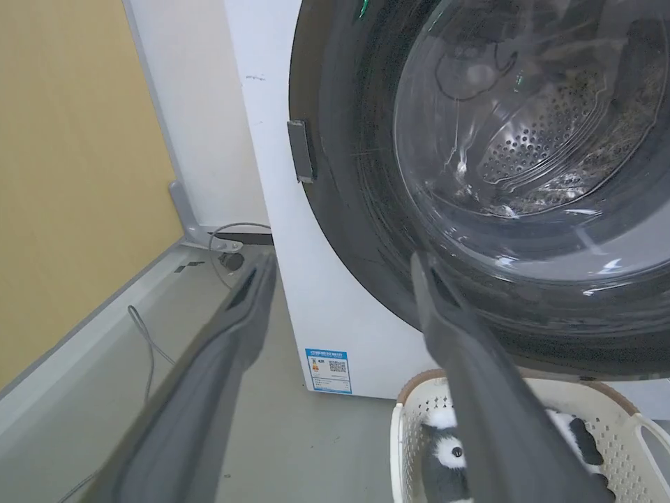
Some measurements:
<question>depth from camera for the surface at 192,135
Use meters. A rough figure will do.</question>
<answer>0.99 m</answer>
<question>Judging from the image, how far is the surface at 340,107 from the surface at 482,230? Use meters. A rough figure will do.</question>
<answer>0.23 m</answer>
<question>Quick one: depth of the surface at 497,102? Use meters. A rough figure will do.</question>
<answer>0.35 m</answer>
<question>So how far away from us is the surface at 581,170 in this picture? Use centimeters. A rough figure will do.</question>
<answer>37 cm</answer>
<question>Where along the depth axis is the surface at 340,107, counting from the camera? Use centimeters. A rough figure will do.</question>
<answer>32 cm</answer>
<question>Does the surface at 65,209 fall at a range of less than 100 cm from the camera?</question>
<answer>Yes</answer>
